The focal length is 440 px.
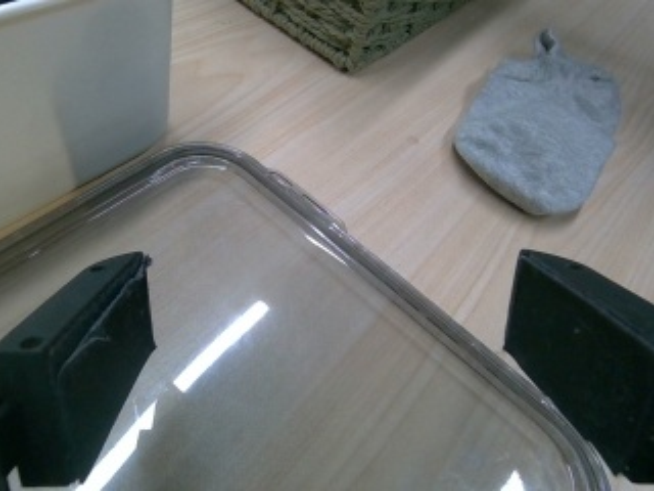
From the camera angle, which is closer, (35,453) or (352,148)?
(35,453)

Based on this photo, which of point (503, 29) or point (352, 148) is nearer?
point (352, 148)

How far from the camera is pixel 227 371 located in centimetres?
14.0

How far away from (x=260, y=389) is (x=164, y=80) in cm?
11.7

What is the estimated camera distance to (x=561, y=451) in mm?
153

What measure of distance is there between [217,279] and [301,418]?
0.056 meters

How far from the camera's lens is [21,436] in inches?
2.34

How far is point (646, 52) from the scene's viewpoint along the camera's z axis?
0.347 metres

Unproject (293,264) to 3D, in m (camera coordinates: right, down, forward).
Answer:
(-0.013, 0.007, 0.168)

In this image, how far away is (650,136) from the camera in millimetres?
283

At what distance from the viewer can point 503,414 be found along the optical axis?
0.511ft

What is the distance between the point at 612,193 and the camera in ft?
0.798

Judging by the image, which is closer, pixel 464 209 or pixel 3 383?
pixel 3 383

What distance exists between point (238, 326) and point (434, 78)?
0.628 ft

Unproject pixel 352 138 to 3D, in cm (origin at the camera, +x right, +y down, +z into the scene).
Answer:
(1.2, -5.2, 21.8)

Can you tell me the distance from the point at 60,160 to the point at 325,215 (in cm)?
10.1

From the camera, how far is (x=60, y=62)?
0.380ft
